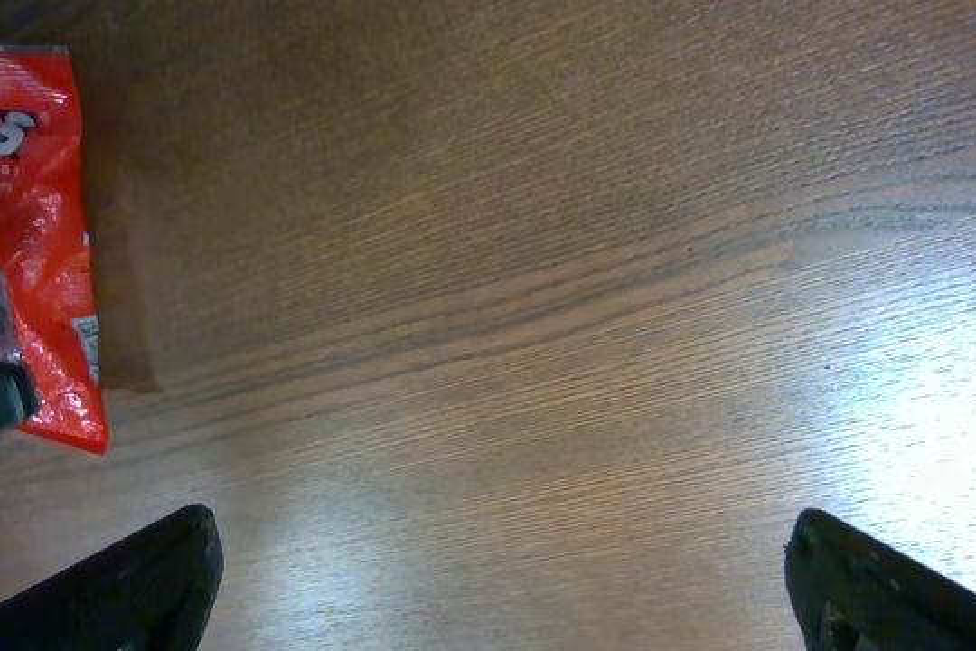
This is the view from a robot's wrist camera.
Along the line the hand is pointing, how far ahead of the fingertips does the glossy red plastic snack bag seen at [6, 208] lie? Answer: Estimated 147 millimetres.
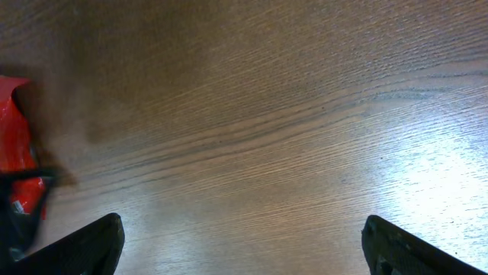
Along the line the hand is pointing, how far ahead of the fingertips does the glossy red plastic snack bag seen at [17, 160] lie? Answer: Estimated 151 millimetres.
